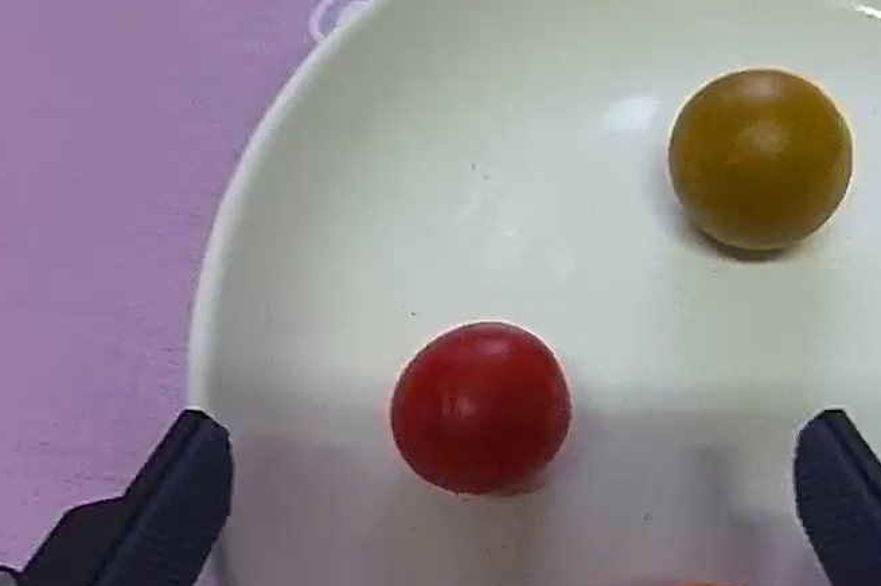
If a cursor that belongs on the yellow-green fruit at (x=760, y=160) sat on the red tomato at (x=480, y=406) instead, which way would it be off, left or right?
left
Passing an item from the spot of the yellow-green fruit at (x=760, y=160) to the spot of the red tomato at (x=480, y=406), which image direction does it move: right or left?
left
